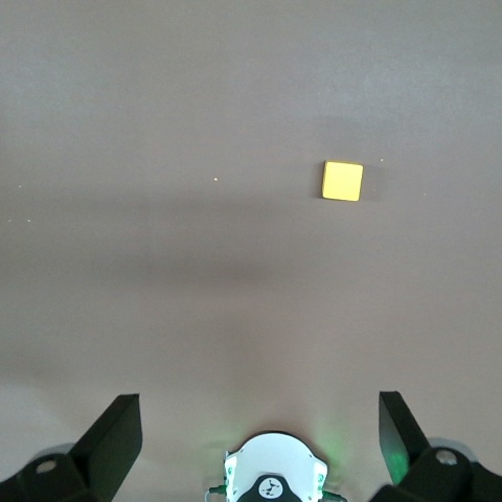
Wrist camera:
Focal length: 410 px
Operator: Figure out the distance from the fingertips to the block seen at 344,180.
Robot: Looks like 43.5 centimetres.
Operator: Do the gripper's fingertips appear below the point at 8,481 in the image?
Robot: No.
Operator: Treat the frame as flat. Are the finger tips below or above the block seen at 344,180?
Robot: In the frame, the finger tips are below the block seen at 344,180.
